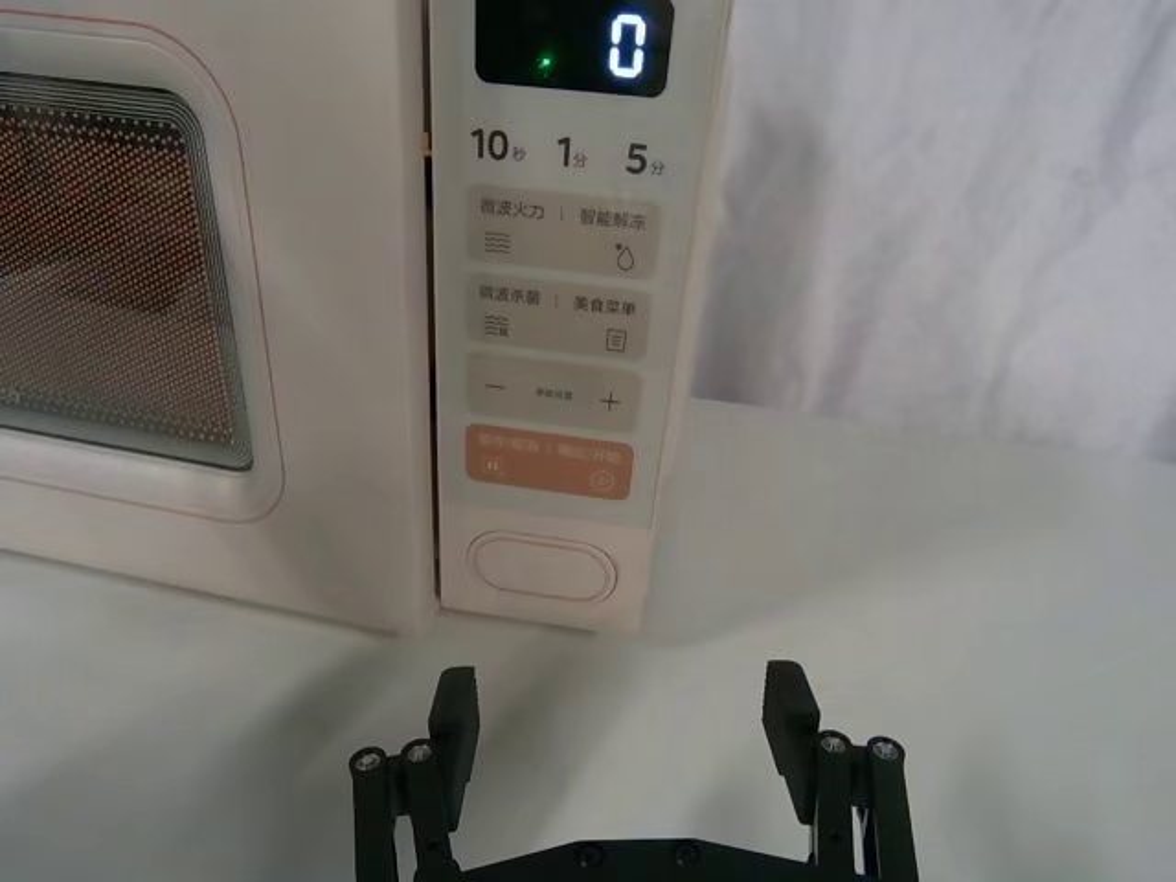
1. How long would the button be if I held it up to a ruler?
2.2 inches
2. How far away from the viewer does the display sit?
7.6 inches
3. Camera-wise, the control panel or the button, which is closer?
The control panel
